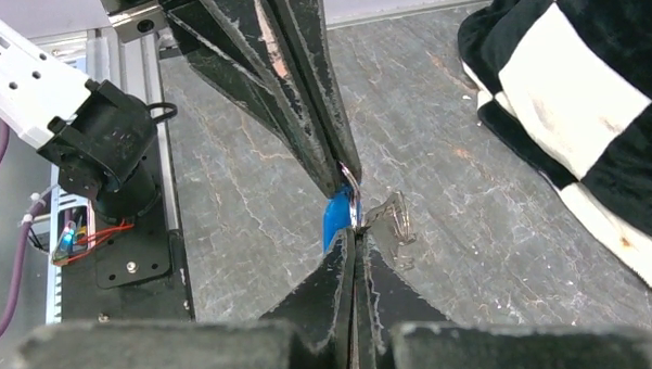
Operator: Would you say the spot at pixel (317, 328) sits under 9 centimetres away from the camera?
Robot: Yep.
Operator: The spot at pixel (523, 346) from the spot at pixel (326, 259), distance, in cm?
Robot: 8.5 centimetres.
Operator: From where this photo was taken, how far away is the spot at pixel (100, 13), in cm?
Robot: 68.1 centimetres.
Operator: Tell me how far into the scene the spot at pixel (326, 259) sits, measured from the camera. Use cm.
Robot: 11.4 centimetres.
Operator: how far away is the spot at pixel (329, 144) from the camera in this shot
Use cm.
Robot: 14.4 centimetres.
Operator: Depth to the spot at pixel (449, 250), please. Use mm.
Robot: 489 millimetres.
